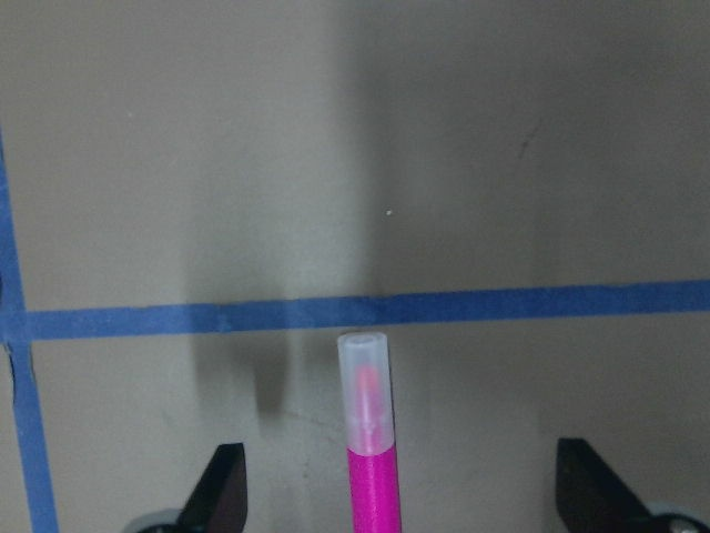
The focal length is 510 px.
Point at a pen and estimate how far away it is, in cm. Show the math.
Location: (361, 350)
Edges: (347, 435), (393, 431)
Apparent span = sqrt((393 - 347)^2 + (435 - 431)^2) = 46 px
Physical span: about 1.5 cm
Distance from the camera = focal length * physical span / apparent span = 510 * 1.5 / 46 = 16.6 cm
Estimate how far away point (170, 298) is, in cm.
17.2
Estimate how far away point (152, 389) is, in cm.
17.7
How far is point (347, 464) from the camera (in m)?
0.177
